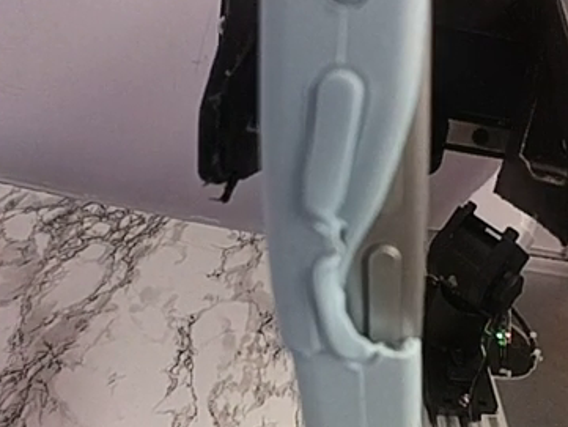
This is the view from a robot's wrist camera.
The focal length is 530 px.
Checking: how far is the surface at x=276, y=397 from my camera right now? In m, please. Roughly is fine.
0.44 m
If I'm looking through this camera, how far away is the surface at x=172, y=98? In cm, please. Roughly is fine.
64 cm
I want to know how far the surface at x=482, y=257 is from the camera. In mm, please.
433 mm
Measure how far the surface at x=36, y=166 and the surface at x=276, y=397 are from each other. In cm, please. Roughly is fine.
49 cm
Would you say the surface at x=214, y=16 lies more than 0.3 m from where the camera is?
yes
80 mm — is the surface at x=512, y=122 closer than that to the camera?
no
